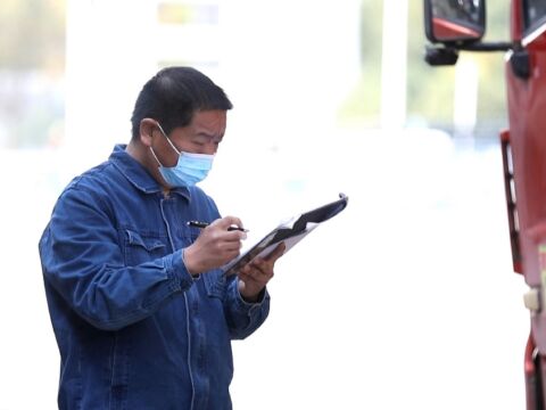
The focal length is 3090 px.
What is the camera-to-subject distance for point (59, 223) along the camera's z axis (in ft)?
25.4

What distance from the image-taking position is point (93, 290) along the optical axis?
7.50 metres

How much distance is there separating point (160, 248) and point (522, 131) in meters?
1.88

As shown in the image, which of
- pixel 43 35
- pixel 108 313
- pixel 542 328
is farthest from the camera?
pixel 43 35

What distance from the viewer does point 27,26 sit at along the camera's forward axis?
2187 inches

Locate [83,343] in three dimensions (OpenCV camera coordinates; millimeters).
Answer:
(-478, 349, 7803)

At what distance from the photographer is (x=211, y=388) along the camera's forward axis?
8096mm

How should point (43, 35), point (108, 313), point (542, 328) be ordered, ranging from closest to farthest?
point (108, 313), point (542, 328), point (43, 35)

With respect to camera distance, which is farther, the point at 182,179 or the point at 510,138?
the point at 510,138

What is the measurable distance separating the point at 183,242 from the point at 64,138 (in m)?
46.5

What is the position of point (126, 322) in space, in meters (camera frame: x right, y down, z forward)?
(-0.36, 0.29, 7.57)

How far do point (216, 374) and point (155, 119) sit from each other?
2.27ft

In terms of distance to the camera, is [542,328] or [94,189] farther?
[542,328]

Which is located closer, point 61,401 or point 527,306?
point 61,401

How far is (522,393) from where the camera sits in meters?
20.1

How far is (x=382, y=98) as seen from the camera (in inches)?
2268

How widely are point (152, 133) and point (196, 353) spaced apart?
1.96 ft

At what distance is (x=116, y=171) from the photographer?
8060mm

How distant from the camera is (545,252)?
363 inches

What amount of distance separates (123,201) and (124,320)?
20.5 inches

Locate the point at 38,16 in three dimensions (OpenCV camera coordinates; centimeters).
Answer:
(-424, -340, 5574)

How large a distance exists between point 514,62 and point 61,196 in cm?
212

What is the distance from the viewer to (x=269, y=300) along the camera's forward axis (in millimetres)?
8751
